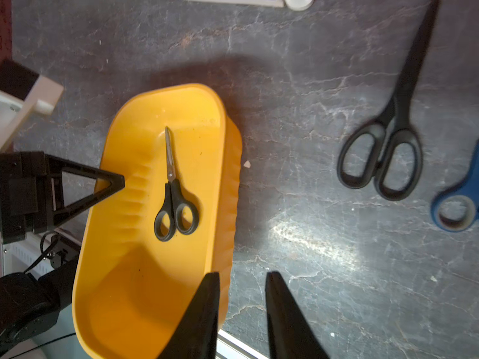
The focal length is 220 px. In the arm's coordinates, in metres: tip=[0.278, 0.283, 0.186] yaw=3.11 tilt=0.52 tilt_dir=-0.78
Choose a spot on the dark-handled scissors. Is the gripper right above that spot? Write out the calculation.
Dark-handled scissors: at (396, 111)
Spot straight below the gripper: (297, 194)
Error right in the image ~ 0.088 m
Error up in the image ~ 0.086 m
Image right, in the arm's axes = (cos(yaw), sin(yaw)) = (cos(3.11), sin(3.11)) = (-1.000, 0.032)
Image up, in the arm's axes = (-sin(yaw), cos(yaw)) = (-0.032, -1.000)
Move = error right * image right + error up * image up = 0.088 * (-1.000, 0.032) + 0.086 * (-0.032, -1.000) = (-0.091, -0.083) m
Goal = tip + move = (0.278, 0.283) + (-0.091, -0.083) = (0.187, 0.200) m
Length of the move = sqrt((-0.091)**2 + (-0.083)**2) = 0.123 m
Lined up (within 0.02 m)? 0.123 >= 0.02, so no
